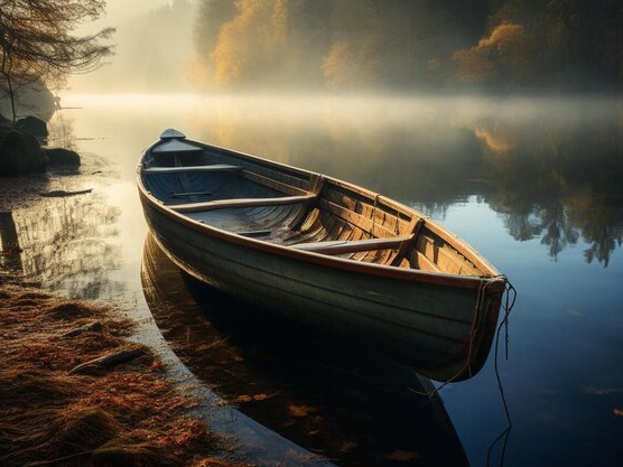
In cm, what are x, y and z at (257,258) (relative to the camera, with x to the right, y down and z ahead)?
(-60, 27, 605)

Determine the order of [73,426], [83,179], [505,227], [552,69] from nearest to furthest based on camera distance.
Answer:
[73,426]
[505,227]
[83,179]
[552,69]

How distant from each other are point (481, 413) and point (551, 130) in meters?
30.1

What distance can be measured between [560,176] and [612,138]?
1068 centimetres

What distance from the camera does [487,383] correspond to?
5.81 meters

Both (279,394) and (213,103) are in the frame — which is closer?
(279,394)

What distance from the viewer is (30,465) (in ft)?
12.4

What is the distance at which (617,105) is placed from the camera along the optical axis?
148ft

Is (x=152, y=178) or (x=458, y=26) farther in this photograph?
(x=458, y=26)

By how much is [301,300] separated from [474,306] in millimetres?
1939

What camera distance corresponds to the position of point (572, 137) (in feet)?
92.5

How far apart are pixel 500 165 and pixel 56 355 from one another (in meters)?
18.7

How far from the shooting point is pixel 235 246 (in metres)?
6.32

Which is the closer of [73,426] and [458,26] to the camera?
[73,426]

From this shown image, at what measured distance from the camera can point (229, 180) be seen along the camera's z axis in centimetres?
1264

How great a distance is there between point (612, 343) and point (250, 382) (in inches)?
172

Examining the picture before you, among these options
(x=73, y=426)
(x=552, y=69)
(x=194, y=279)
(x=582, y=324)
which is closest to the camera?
(x=73, y=426)

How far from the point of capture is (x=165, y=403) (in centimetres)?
511

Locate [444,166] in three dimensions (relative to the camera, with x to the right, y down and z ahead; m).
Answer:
(5.17, -2.61, 21.03)

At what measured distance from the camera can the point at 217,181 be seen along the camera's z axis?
12.8 metres

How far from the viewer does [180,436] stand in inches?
179

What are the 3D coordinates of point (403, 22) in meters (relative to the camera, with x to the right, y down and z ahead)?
(9.71, -22.12, 56.85)

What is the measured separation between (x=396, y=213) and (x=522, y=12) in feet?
175
